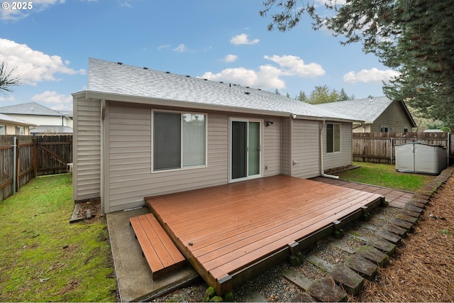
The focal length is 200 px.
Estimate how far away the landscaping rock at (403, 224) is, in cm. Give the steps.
Edge pixels: (392, 219), (412, 228)
True size ≈ 35.4 cm
Apparent size = √((412 − 392)² + (228 − 219)²) = 22 px
Depth = focal length × true size / apparent size = 200 × 35.4 / 22 = 321.8 cm
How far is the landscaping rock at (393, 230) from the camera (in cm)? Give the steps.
Edge pixels: (385, 225), (406, 234)
True size ≈ 34.7 cm
Apparent size = √((406 − 385)² + (234 − 225)²) = 23 px
Depth = focal length × true size / apparent size = 200 × 34.7 / 23 = 301.7 cm
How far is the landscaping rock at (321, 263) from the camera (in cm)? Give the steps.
Edge pixels: (307, 256), (331, 270)
True size ≈ 33.7 cm
Apparent size = √((331 − 307)² + (270 − 256)²) = 28 px
Depth = focal length × true size / apparent size = 200 × 33.7 / 28 = 240.7 cm
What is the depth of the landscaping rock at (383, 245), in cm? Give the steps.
Edge pixels: (369, 238), (394, 251)
True size ≈ 37.3 cm
Apparent size = √((394 − 369)² + (251 − 238)²) = 28 px
Depth = focal length × true size / apparent size = 200 × 37.3 / 28 = 266.4 cm
